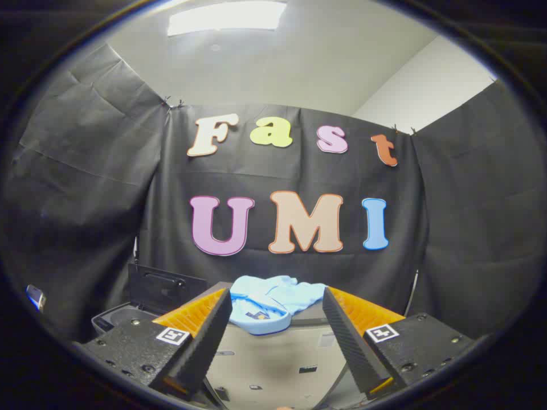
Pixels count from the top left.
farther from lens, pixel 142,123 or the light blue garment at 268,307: Pixel 142,123.
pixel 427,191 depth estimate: 85.2cm.
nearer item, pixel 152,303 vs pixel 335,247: Pixel 152,303.
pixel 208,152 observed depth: 86.2cm.
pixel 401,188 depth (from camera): 87.8cm.
